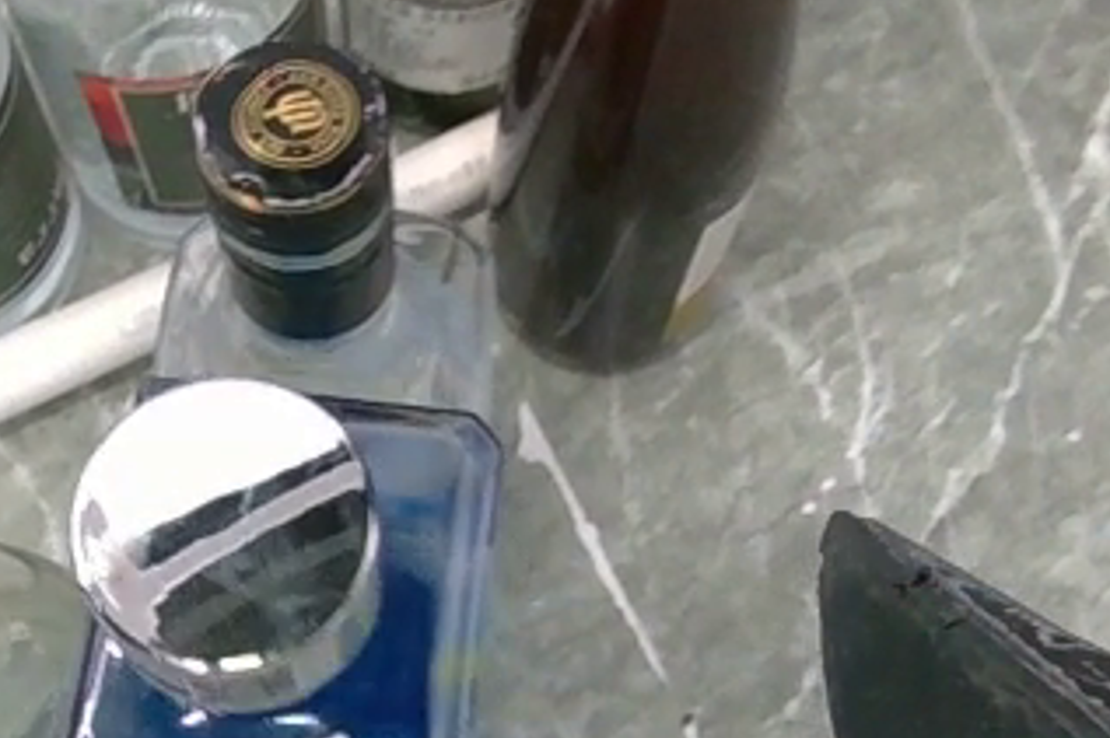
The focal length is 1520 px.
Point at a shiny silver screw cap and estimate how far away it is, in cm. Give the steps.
Position in the image: (222, 494)
Edges: (225, 382), (225, 711)
Span in pixels = 711 - 382 = 329 px
Physical span ~ 3.8 cm
Distance from the camera = focal length * physical span / span in pixels = 1520 * 3.8 / 329 = 17.6 cm
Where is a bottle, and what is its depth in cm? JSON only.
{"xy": [656, 43], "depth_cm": 35.1}
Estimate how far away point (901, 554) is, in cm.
13.0
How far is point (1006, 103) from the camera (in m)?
0.550
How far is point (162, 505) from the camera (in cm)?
16.6
